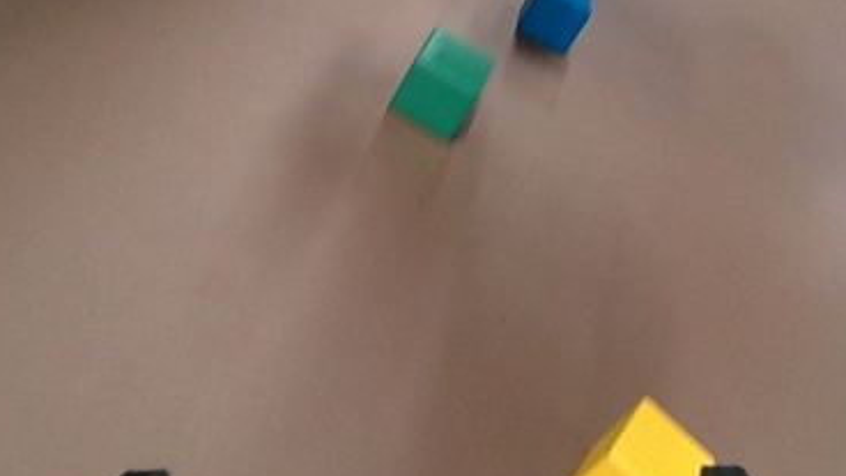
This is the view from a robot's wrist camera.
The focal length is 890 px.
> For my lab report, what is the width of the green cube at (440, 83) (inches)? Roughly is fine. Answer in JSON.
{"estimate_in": 2}
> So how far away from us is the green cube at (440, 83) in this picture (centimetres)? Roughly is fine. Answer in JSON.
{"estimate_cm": 59}
